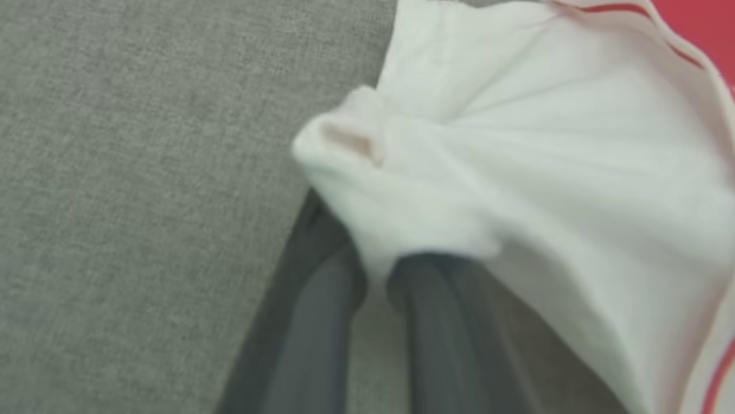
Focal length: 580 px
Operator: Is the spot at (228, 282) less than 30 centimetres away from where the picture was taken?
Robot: yes
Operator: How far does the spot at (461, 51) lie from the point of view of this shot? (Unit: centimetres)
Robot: about 16.1 centimetres
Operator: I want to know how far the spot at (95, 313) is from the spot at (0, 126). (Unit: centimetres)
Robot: about 5.5 centimetres
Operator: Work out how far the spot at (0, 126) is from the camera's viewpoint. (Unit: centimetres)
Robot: about 14.0 centimetres
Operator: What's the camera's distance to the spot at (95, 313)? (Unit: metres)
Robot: about 0.131 metres
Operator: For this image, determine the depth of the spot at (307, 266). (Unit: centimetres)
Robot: about 7.6 centimetres
